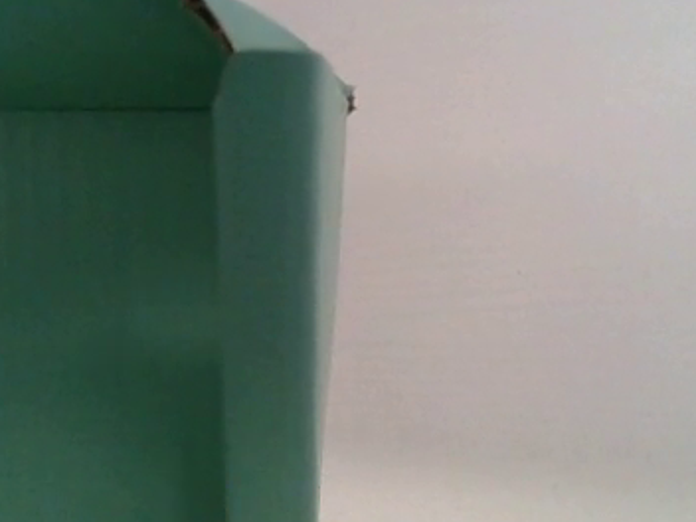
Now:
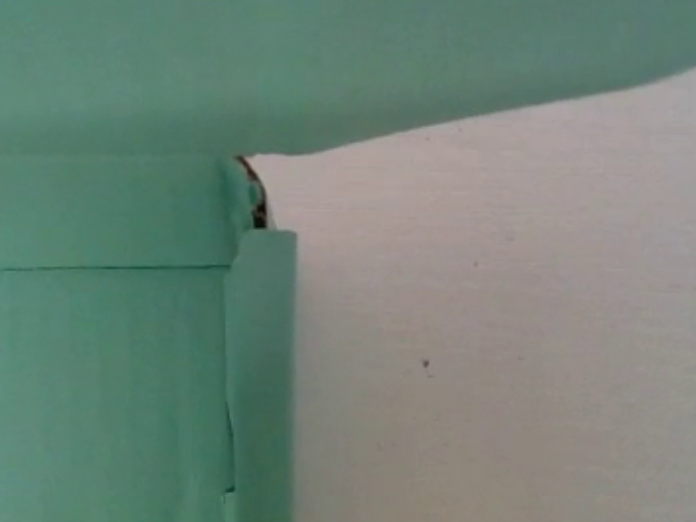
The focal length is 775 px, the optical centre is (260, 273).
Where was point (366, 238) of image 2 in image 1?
[482, 479]
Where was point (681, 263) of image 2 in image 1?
[659, 491]
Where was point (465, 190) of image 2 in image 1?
[535, 452]
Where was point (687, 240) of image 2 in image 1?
[660, 478]
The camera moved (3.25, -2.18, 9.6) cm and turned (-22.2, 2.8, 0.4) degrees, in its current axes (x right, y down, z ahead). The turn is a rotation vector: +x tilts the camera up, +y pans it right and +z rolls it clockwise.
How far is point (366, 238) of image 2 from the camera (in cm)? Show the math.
Same point in image 1: (482, 479)
Lens distortion: small
With the camera's turn undone = (482, 479) rotated by (22.2, -2.8, -0.4) degrees = (436, 171)
Disparity in x = 436 − 366 = 70 px
Pixels from centre = 436 − 260 = 176 px
Depth = (focal length × move right − pixels from centre × move ahead) / disparity = (775 × 3.25 − 176 × 9.6) / 70 = (2518.75 − 1689.6) / 70 = 829.15 / 70 = 11.8 cm
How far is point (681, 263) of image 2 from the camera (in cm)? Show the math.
Same point in image 1: (659, 491)
Lens distortion: small
With the camera's turn undone = (659, 491) rotated by (22.2, -2.8, -0.4) degrees = (601, 181)
Disparity in y = 181 − 263 = -82 px
Pixels from centre = 181 − 273 = -92 px
Depth = (focal length × move down − pixels from centre × move ahead) / disparity = (775 × (-2.18) − (-92) × 9.6) / (-82) = (-1689.5 − (-883.2)) / (-82) = -806.3 / (-82) = 9.8 cm
